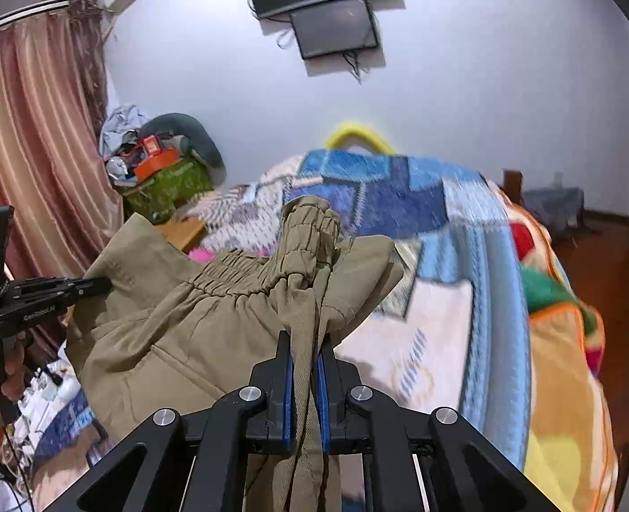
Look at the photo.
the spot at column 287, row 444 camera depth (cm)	6.0
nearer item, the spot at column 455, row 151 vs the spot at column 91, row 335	spot at column 91, row 335
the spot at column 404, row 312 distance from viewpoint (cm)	34.6
